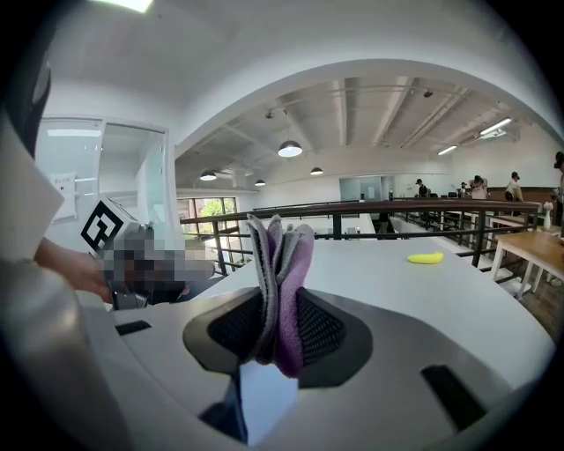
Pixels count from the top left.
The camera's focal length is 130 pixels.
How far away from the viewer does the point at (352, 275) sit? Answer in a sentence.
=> The point at (352, 275) lies at roughly 43cm from the camera.
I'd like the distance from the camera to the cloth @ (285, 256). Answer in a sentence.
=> The camera depth at the cloth @ (285, 256) is 10cm.
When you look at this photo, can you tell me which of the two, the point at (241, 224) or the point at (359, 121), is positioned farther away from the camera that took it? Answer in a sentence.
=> Of the point at (241, 224) and the point at (359, 121), the one with the larger depth is the point at (241, 224).
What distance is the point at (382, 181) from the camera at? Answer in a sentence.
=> In camera coordinates, the point at (382, 181) has a depth of 553cm.
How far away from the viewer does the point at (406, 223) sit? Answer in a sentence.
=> Along the camera's viewing axis, the point at (406, 223) is 366cm out.
